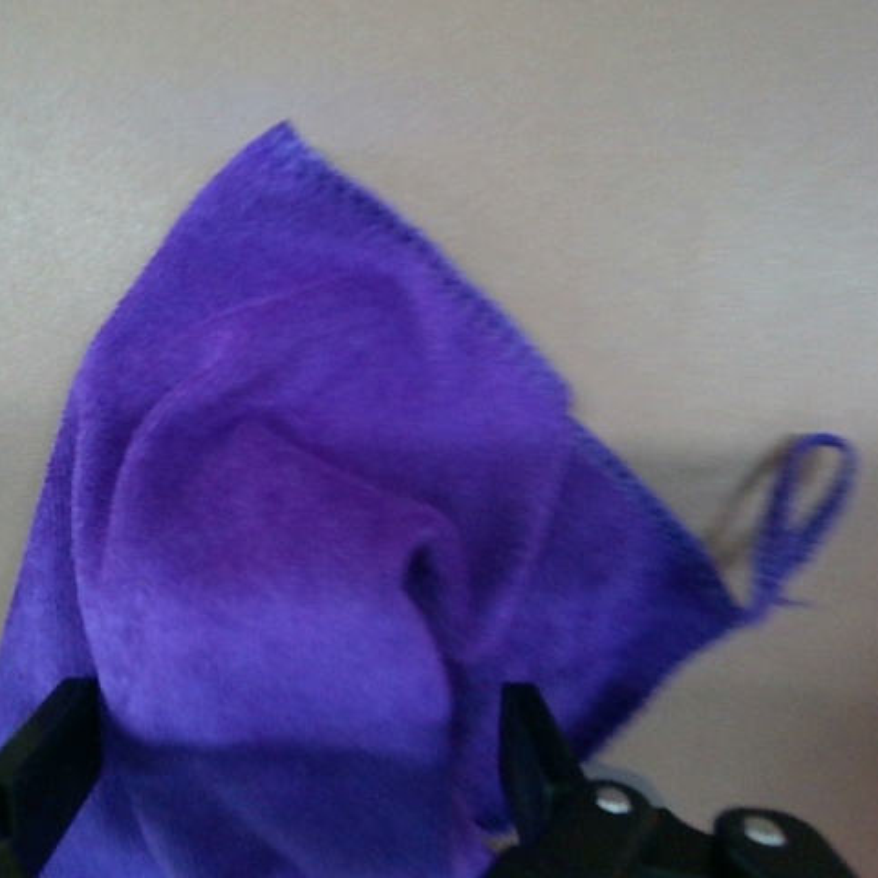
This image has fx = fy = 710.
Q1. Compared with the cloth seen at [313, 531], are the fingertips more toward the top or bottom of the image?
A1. bottom

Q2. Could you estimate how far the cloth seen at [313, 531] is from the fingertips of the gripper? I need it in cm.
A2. about 5.2 centimetres

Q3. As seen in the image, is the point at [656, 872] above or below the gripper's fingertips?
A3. below

